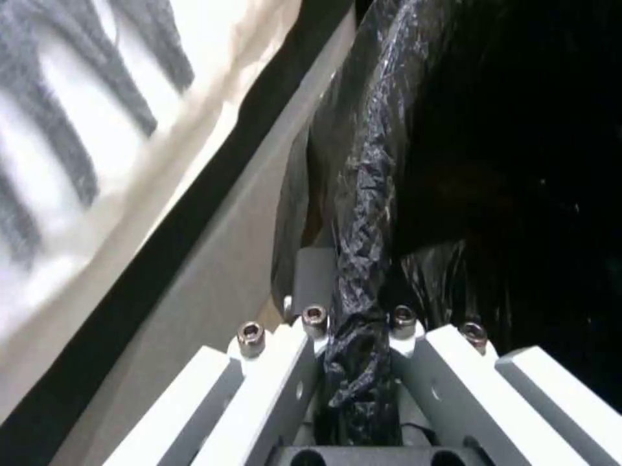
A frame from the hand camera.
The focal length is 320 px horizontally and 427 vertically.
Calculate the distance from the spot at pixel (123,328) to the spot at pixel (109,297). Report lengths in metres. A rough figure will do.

0.04

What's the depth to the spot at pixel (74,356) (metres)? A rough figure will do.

0.29

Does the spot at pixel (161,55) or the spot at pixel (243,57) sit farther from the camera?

spot at pixel (243,57)

